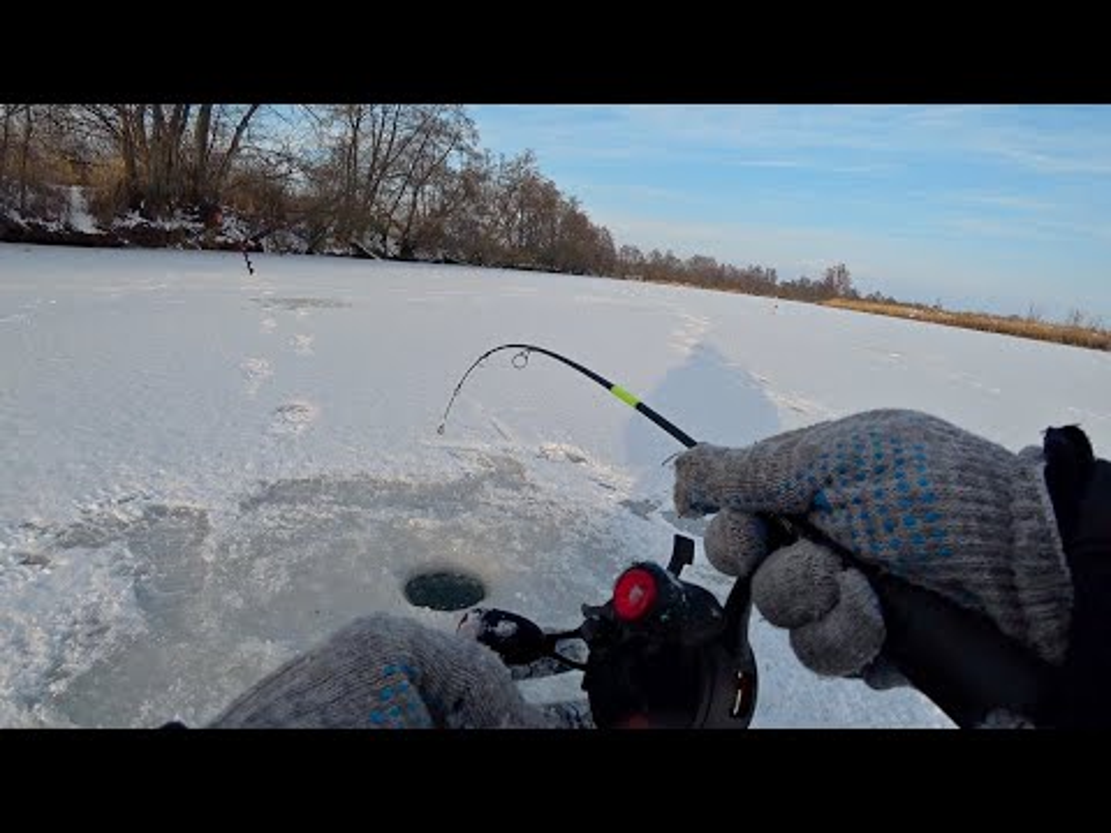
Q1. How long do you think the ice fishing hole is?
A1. ~5.1 inches

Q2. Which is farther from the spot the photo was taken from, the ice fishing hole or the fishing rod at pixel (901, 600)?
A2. the ice fishing hole

